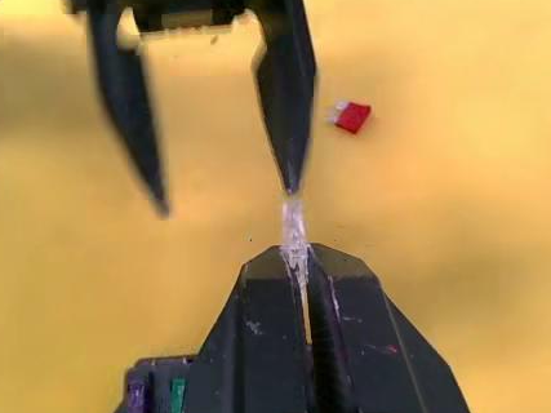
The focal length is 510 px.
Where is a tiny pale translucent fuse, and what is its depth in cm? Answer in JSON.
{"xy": [290, 227], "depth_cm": 10.0}
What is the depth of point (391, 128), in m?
0.252
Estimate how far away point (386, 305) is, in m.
0.073
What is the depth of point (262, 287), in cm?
7.4
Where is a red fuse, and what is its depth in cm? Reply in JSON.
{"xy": [351, 116], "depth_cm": 25.1}
